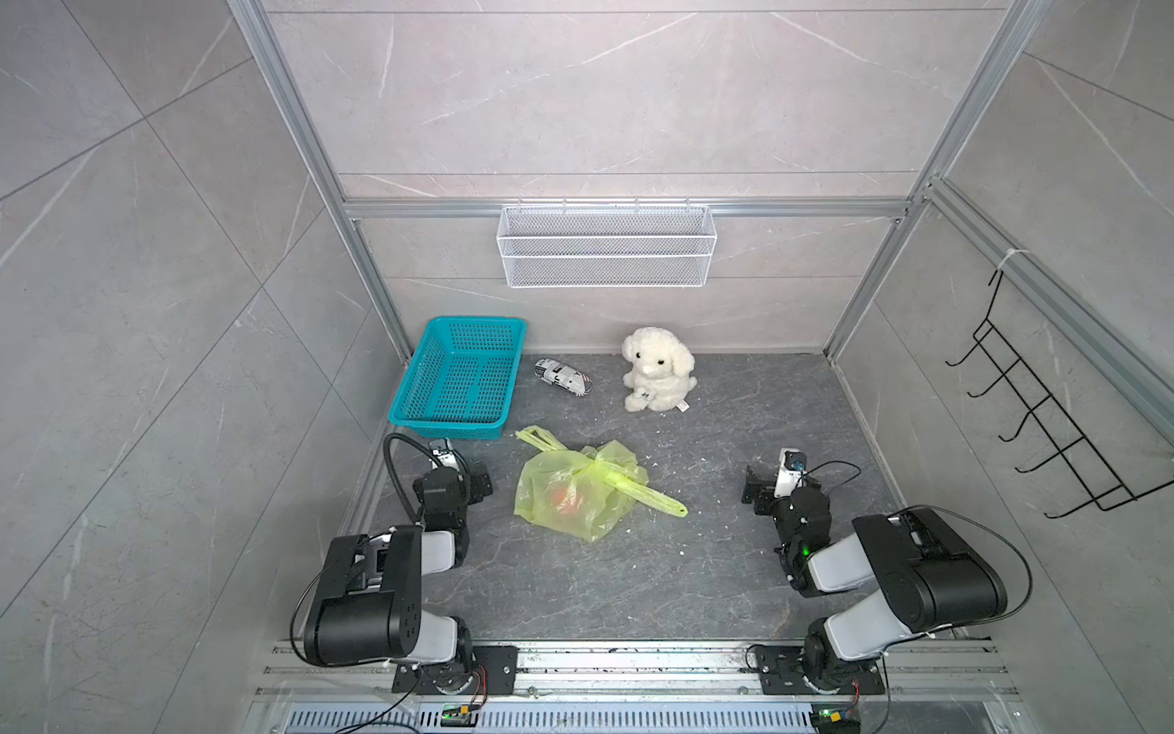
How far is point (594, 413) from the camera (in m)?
1.100
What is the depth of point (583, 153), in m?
0.858
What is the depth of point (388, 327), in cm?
115.9
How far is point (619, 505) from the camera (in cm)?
89.4
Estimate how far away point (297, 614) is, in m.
0.416
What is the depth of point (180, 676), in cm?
61.1
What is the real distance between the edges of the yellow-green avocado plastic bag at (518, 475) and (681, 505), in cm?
32.4
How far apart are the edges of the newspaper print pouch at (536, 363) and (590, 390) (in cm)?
16.3
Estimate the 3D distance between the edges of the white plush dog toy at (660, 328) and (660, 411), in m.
0.220
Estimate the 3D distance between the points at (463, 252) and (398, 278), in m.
0.186
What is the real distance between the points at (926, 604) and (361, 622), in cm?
56.2
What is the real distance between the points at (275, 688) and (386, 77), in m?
1.051
